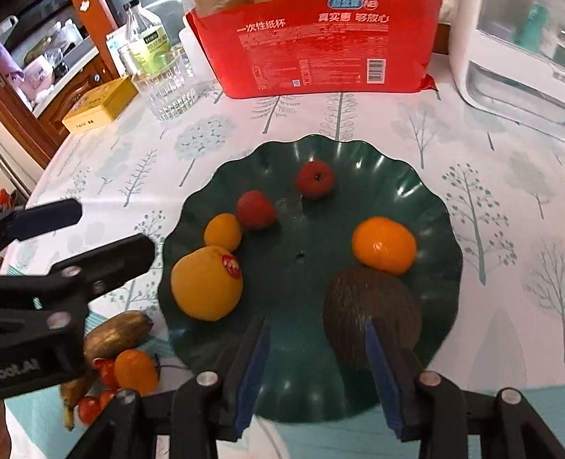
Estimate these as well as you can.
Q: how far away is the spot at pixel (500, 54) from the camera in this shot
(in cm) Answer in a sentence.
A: I'd say 19.1 centimetres.
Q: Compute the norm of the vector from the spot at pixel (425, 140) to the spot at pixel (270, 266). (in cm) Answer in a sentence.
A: My estimate is 21.3 centimetres.
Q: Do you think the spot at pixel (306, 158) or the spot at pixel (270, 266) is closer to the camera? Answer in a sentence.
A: The spot at pixel (270, 266) is nearer.
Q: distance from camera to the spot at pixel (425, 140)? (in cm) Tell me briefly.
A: Close to 27.0 centimetres.
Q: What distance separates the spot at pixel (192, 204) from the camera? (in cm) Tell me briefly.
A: About 25.5 centimetres.
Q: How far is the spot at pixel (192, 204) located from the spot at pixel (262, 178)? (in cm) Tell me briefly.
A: Just about 7.0 centimetres.
